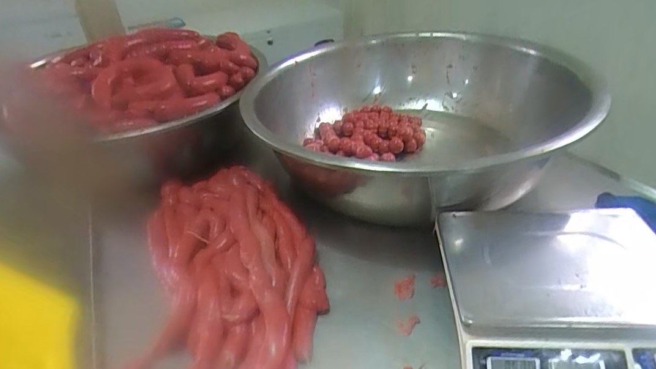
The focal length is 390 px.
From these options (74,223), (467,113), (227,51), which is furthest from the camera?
(467,113)

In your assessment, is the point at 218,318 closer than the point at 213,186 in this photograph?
Yes

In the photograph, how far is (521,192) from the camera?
0.756 metres

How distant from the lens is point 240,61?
1.028 metres

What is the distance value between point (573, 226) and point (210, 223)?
2.137 ft

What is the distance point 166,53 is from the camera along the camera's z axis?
102.4 centimetres

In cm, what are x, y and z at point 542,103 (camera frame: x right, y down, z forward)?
(52.3, -19.8, 95.6)

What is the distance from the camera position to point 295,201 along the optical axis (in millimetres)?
883

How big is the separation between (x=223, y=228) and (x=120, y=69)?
0.451 meters

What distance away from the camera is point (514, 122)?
106.2cm

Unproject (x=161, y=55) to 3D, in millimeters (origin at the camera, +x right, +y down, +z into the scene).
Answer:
(-435, -339, 1026)

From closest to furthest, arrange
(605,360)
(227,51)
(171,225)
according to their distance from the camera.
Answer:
(605,360) → (171,225) → (227,51)

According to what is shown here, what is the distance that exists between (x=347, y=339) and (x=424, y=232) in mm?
258

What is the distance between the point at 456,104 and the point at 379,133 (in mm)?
276

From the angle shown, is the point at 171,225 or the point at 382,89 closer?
the point at 171,225

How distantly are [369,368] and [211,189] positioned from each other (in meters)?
0.501

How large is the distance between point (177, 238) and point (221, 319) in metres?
0.220

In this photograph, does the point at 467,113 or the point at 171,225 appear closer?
the point at 171,225

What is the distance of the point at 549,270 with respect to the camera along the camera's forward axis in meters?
0.572

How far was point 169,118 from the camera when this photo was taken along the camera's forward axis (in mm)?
805

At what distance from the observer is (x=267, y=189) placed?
866 millimetres

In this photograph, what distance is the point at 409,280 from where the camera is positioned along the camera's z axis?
698 millimetres

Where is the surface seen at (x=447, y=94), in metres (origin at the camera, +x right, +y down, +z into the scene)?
(0.370, -0.280, 1.218)
